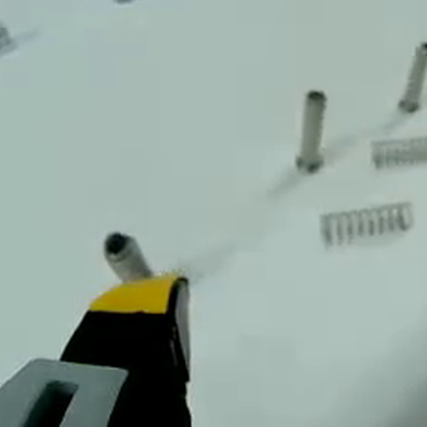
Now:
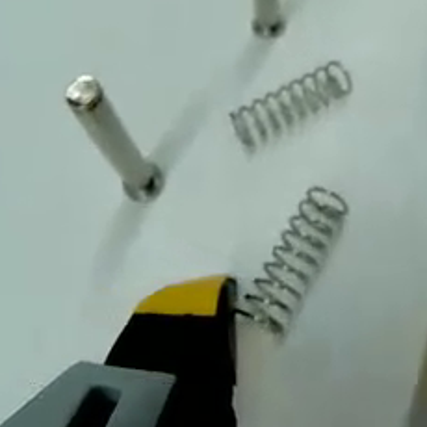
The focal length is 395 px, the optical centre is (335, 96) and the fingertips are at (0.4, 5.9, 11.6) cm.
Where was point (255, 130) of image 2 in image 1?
[384, 157]
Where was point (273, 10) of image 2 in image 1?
[415, 98]
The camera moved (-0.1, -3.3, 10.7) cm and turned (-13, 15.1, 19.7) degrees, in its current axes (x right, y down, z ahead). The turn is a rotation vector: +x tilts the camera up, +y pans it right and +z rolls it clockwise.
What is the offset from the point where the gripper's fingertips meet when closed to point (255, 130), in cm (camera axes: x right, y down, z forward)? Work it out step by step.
Same point in image 1: (384, 157)
Lens distortion: small
Corrected for the turn = (384, 157) rotated by (13, -15.1, -19.7) degrees = (283, 66)
Disparity in y = 66 − 130 = -64 px
Pixels from centre = 66 − 96 = -30 px
Depth = (focal length × move down − pixels from centre × move ahead) ÷ disparity = (395 × (-3.3) − (-30) × 10.7) ÷ (-64) = (-1303.5 − (-321)) ÷ (-64) = -982.5 ÷ (-64) = 15.4 cm
Right of the camera = (x − centre x) × depth ÷ focal length = (255 − 335) × 15.4 ÷ 395 = -3.1 cm
Down from the camera = (y − centre y) × depth ÷ focal length = (130 − 96) × 15.4 ÷ 395 = 1.3 cm
From the fingertips = (right, down, depth) − fingertips = (-3.1, 1.3, 15.4) − (0.4, 5.9, 11.6) = (-3.5, -4.6, 3.8) cm
Would closing now pinch that exact spot? no
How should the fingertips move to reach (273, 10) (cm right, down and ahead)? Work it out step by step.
Same point in image 1: (415, 98)
Lens distortion: too large to triangulate
Depth ≈ 18.8 cm
Right of the camera = (x − centre x) × depth ÷ focal length = (273 − 335) × 18.8 ÷ 395 = -3.0 cm
Down from the camera = (y − centre y) × depth ÷ focal length = (10 − 96) × 18.8 ÷ 395 = -4.1 cm
From the fingertips = (right, down, depth) − fingertips = (-3.0, -4.1, 18.8) − (0.4, 5.9, 11.6) = (-3.4, -10.0, 7.2) cm
Would closing now pinch that exact spot? no
